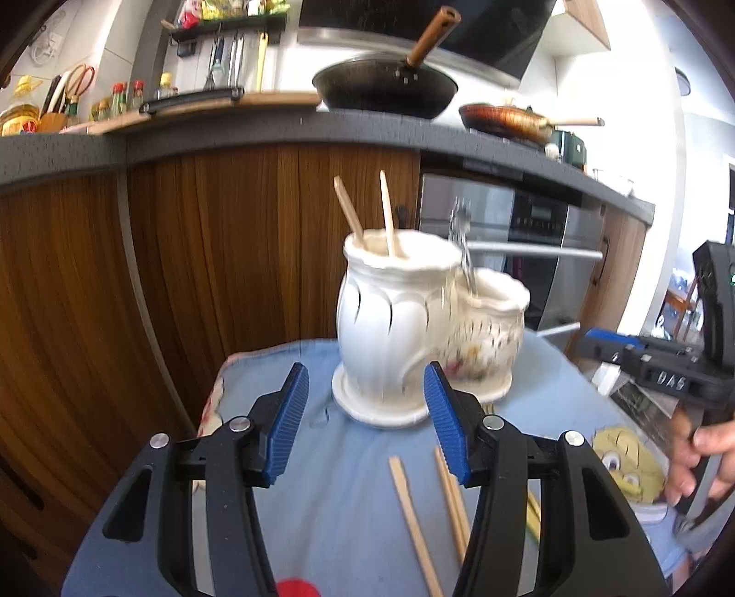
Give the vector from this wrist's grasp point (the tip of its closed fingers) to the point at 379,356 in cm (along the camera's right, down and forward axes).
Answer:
(1.1, 0.3, 5.8)

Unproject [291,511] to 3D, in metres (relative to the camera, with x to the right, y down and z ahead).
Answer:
(-0.049, 0.143, 0.149)

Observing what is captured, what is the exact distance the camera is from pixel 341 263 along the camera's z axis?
43.9 centimetres

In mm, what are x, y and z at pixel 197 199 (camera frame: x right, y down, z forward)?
(-240, -146, 338)

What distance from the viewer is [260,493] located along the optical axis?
0.158 meters

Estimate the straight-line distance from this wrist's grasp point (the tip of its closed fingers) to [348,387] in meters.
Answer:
0.122

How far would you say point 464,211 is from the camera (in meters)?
0.258

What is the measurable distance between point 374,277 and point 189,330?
15.69 inches

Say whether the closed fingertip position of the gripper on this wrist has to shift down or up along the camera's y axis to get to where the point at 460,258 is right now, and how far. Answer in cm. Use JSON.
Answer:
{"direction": "up", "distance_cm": 6.3}

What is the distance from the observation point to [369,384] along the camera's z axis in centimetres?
21.0

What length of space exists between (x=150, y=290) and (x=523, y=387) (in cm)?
55.8

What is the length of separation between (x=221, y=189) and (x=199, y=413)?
0.462 meters

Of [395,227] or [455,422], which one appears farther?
[395,227]

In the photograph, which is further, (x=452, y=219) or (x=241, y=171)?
(x=241, y=171)

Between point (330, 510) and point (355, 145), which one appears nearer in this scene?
point (330, 510)

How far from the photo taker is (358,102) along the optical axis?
20.11 inches

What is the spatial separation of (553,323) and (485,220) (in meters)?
0.416

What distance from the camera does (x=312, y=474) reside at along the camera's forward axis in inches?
7.08

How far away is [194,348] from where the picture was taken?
43.7 cm

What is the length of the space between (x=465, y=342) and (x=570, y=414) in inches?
6.93

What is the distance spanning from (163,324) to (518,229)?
69.3cm

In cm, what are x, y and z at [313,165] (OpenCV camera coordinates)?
(-7.1, -19.2, 36.3)

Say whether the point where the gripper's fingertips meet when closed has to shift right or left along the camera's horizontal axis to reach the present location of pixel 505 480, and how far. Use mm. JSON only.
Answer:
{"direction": "right", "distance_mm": 34}

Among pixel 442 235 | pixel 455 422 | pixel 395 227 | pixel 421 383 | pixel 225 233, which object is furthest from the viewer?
pixel 442 235

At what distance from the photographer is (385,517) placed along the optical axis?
153 mm

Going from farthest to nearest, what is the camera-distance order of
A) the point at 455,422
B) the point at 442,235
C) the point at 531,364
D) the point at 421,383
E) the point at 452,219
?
the point at 442,235, the point at 531,364, the point at 452,219, the point at 421,383, the point at 455,422

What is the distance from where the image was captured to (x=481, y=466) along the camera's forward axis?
0.062 m
